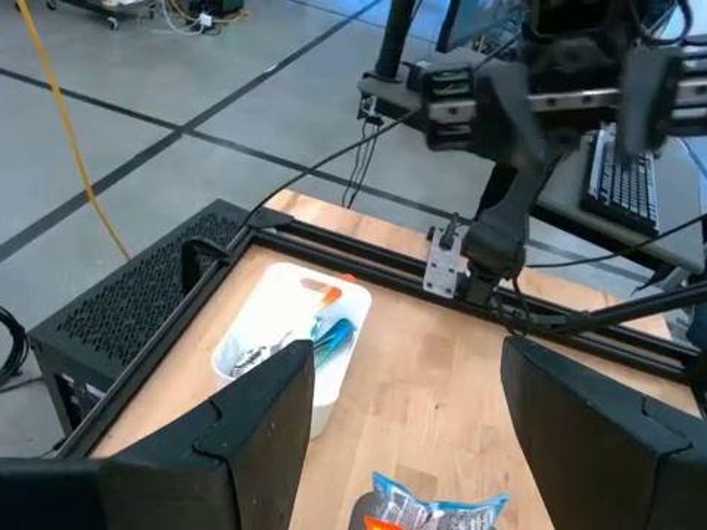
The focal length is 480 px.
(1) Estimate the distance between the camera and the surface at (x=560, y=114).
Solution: Roughly 1.0 feet.
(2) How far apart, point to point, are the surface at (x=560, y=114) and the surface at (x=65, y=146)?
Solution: About 9.0 feet.
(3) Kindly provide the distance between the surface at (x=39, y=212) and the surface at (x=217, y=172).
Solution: It comes to 2.8 feet.
